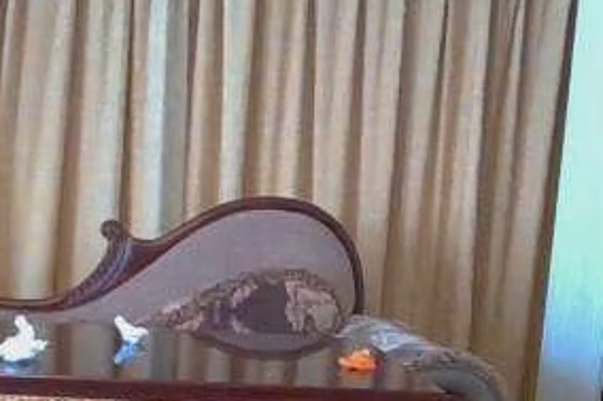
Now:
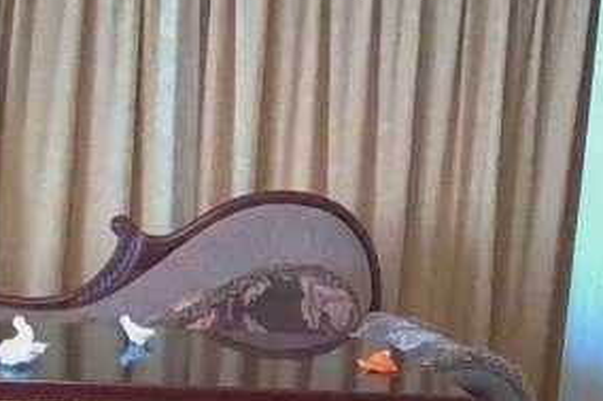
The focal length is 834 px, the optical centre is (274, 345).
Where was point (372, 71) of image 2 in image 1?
[356, 80]
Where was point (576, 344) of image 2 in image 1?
[552, 347]
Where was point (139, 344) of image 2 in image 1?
[132, 343]
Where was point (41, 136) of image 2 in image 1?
[32, 142]
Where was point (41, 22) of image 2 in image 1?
[33, 30]
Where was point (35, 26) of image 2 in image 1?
[26, 34]
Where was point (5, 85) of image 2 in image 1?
out of view
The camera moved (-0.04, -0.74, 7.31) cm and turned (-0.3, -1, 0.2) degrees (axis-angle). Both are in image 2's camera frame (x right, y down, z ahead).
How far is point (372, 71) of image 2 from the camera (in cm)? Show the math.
Same point in image 1: (356, 80)
Lens distortion: small
Corrected for the turn = (356, 80) rotated by (0.3, 1, -0.2) degrees = (370, 74)
Disparity in y = 74 - 71 = 3 px, too small to triangulate
Depth ≈ 314.4 cm
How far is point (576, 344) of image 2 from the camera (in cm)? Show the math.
Same point in image 1: (552, 347)
Lens distortion: small
Corrected for the turn = (552, 347) rotated by (0.3, 1, -0.2) degrees = (568, 342)
Disparity in x = 568 - 576 = -8 px, too small to triangulate
Depth ≈ 283.9 cm
